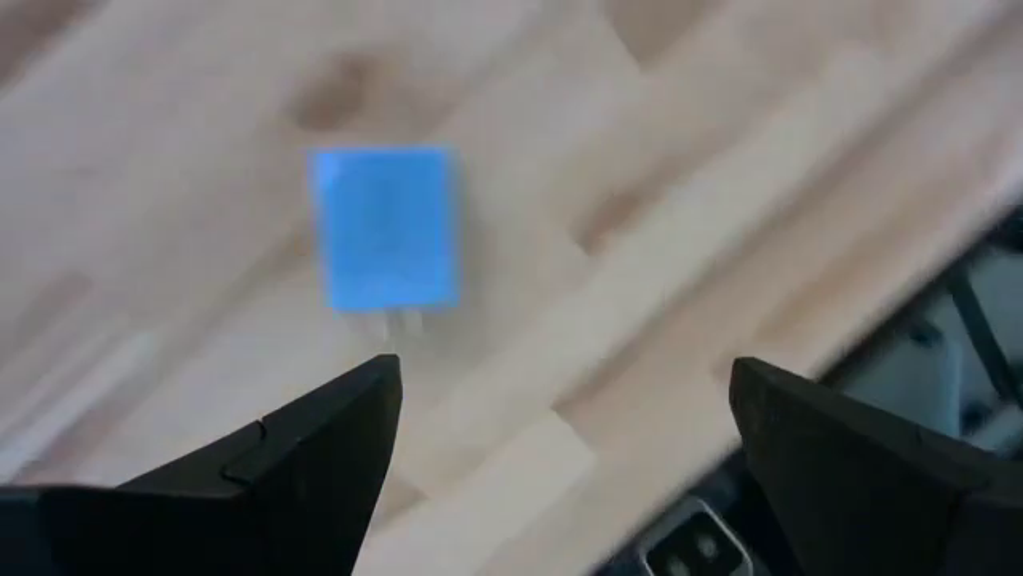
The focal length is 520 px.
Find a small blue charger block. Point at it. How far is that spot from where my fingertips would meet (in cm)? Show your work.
Where the fingertips would meet: pixel (562, 383), depth ≈ 11.0 cm
Small blue charger block: pixel (381, 186), depth ≈ 17.4 cm
Ahead = object depth − fingertip depth = 17.4 − 11.0 = 6.4 cm
Right of the fingertips ≈ -5.5 cm
Down from the fingertips ≈ -5.5 cm
Total distance = √(ahead² + right² + down²) = √(6.4² + (-5.5)² + (-5.5)²) = 10.1 cm
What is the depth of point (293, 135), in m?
0.186
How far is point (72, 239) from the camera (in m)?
0.178
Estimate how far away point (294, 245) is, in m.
0.197
